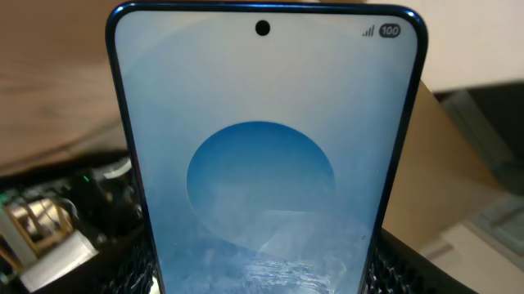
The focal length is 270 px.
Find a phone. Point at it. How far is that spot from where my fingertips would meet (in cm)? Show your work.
Where the fingertips would meet: at (261, 241), depth ≈ 9.5 cm
Phone: at (266, 88), depth ≈ 6.8 cm
Forward = object depth - fingertip depth = 6.8 - 9.5 = -2.7 cm
Right of the fingertips ≈ 0.2 cm
Down from the fingertips ≈ -4.9 cm
Straight-line distance = √(forward² + right² + down²) = √((-2.7)² + 0.2² + (-4.9)²) = 5.6 cm
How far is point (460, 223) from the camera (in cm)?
85.0
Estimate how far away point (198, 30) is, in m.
0.06
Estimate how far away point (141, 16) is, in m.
0.06
